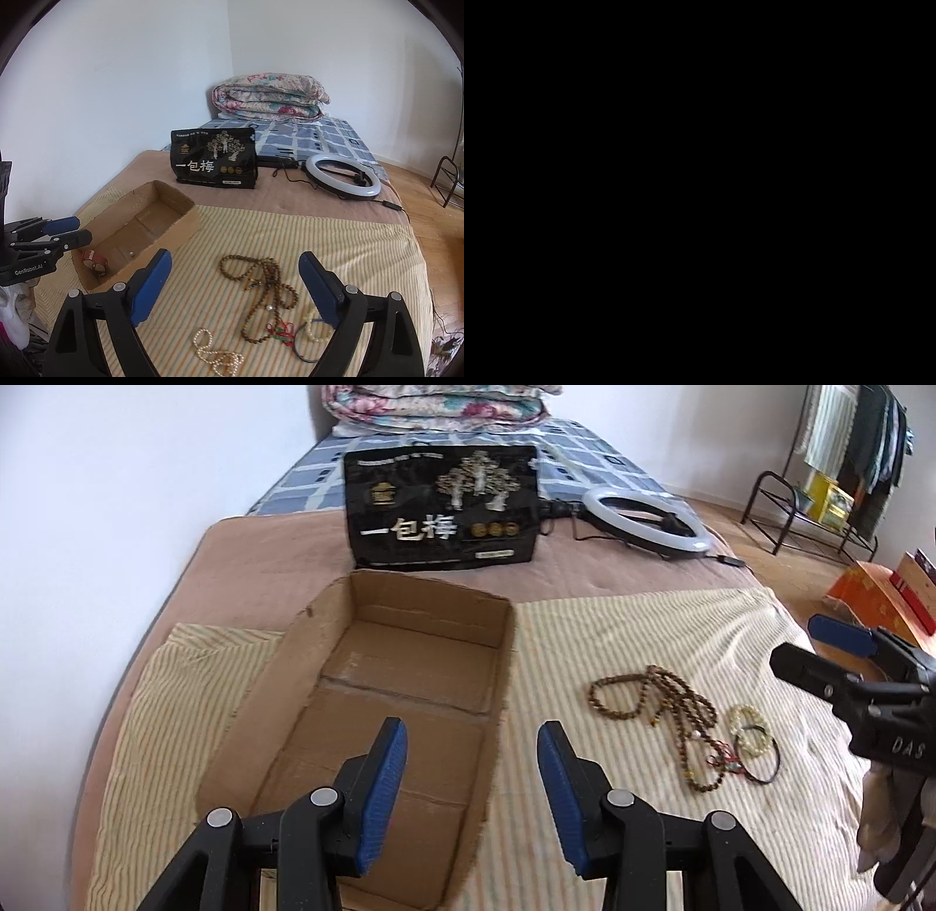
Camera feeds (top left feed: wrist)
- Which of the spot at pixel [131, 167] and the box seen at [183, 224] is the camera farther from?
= spot at pixel [131, 167]
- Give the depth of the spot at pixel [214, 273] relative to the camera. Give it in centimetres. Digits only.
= 27
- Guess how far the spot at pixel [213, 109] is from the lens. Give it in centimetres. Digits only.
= 117
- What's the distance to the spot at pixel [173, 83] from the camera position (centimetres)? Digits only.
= 73
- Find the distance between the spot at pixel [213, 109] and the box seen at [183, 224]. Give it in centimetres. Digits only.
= 112
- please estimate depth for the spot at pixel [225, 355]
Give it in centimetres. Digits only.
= 17
